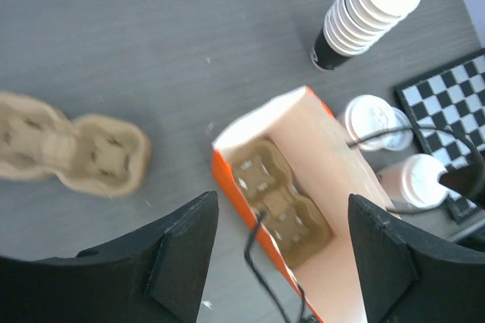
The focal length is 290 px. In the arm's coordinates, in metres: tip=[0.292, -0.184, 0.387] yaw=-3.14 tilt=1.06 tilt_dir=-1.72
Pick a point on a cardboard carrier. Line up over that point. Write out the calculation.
Cardboard carrier: at (290, 172)
Spot straight below the gripper: (227, 207)
Offset right in the image ≈ 0.101 m
Offset up in the image ≈ 0.061 m
Image right, in the arm's axes = (cos(yaw), sin(yaw)) = (cos(-3.14), sin(-3.14)) = (-1.000, -0.002)
Image up, in the arm's axes = (-sin(yaw), cos(yaw)) = (0.002, -1.000)
Move = offset right × image right + offset up × image up = 0.101 × (-1.000, -0.002) + 0.061 × (0.002, -1.000) = (-0.101, -0.061) m
Goal = tip + move = (0.292, -0.184) + (-0.101, -0.061) = (0.191, -0.245) m
Length of the move = √((-0.101)² + (-0.061)²) = 0.118 m
Lined up already (within 0.02 m)? 0.118 ≥ 0.02, so no
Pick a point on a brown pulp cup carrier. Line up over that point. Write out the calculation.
Brown pulp cup carrier: at (92, 149)
Spot straight below the gripper: (227, 207)
Offset right in the image ≈ -0.201 m
Offset up in the image ≈ 0.081 m
Image right, in the arm's axes = (cos(yaw), sin(yaw)) = (cos(-3.14), sin(-3.14)) = (-1.000, -0.002)
Image up, in the arm's axes = (-sin(yaw), cos(yaw)) = (0.002, -1.000)
Move = offset right × image right + offset up × image up = -0.201 × (-1.000, -0.002) + 0.081 × (0.002, -1.000) = (0.201, -0.081) m
Goal = tip + move = (0.292, -0.184) + (0.201, -0.081) = (0.493, -0.265) m
Length of the move = √(0.201² + (-0.081)²) = 0.217 m
Lined up already (within 0.02 m)? 0.217 ≥ 0.02, so no
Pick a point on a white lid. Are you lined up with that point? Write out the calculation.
White lid: at (370, 116)
Spot straight below the gripper: (227, 207)
Offset right in the image ≈ 0.209 m
Offset up in the image ≈ 0.144 m
Image right, in the arm's axes = (cos(yaw), sin(yaw)) = (cos(-3.14), sin(-3.14)) = (-1.000, -0.002)
Image up, in the arm's axes = (-sin(yaw), cos(yaw)) = (0.002, -1.000)
Move = offset right × image right + offset up × image up = 0.209 × (-1.000, -0.002) + 0.144 × (0.002, -1.000) = (-0.209, -0.144) m
Goal = tip + move = (0.292, -0.184) + (-0.209, -0.144) = (0.083, -0.328) m
Length of the move = √((-0.209)² + (-0.144)²) = 0.254 m
Lined up (within 0.02 m)? 0.254 ≥ 0.02, so no
